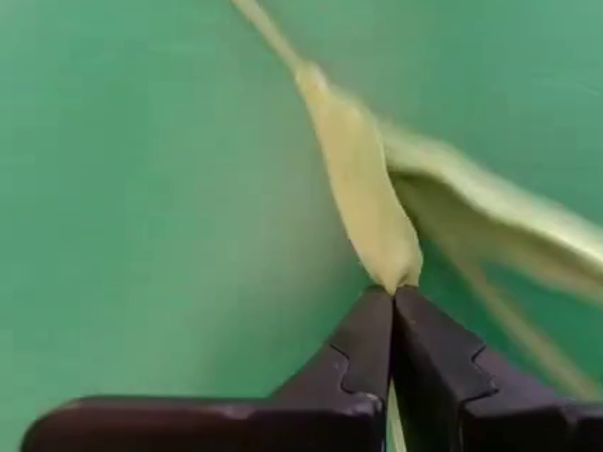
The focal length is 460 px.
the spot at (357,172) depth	0.114 m
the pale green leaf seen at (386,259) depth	0.109 m
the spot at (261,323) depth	0.119 m
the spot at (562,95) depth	0.112 m
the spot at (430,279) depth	0.113 m
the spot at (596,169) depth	0.109 m
